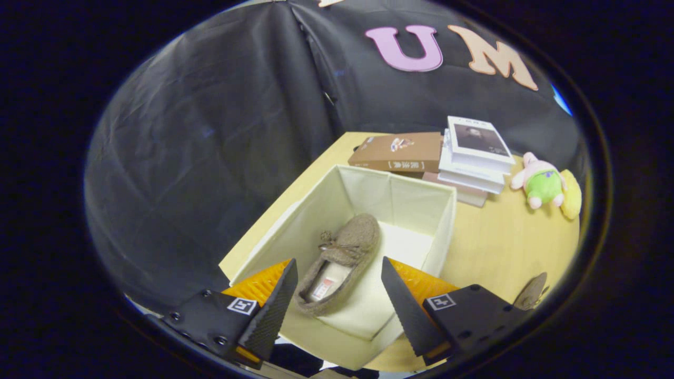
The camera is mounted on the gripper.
Out of pixel x=335, y=105 and the open cream fabric storage box at x=421, y=203, which is closer in?
open cream fabric storage box at x=421, y=203

Does the gap between the lens and pixel x=269, y=307 exceed 5 cm? (Y/N)
Y

What is the distance between the camera and pixel x=417, y=197 in cm? Leave out the unit.
23.2

please estimate depth for the brown book at x=398, y=151
Answer in cm. Leave out the unit.
45.8

What is the distance between the open cream fabric storage box at x=421, y=203 and the brown book at x=398, y=151, measured point to point in cm? Leave out the unit.
27.8

Camera-to-pixel x=439, y=102 range in cm? Leave out the unit.
55.3

